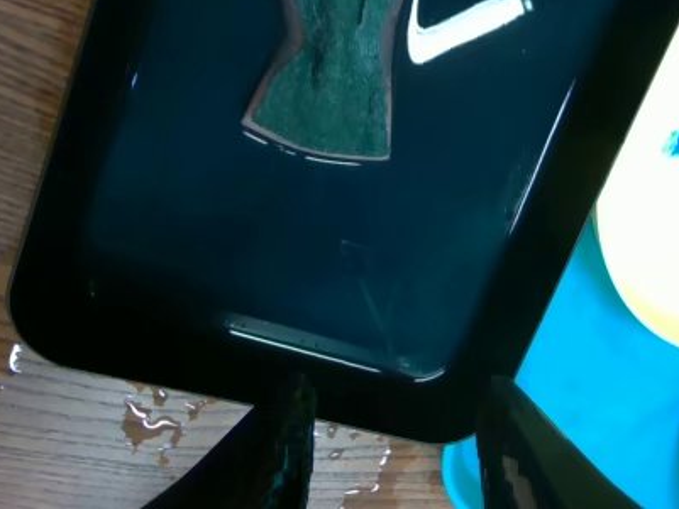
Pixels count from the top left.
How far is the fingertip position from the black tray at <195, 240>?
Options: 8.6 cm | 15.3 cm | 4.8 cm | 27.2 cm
15.3 cm
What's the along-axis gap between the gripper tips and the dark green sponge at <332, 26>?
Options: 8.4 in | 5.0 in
5.0 in
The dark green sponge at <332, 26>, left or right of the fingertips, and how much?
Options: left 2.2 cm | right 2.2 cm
left 2.2 cm
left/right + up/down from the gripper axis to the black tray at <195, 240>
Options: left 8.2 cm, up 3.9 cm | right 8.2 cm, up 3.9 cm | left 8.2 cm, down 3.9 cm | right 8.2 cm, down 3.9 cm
left 8.2 cm, down 3.9 cm
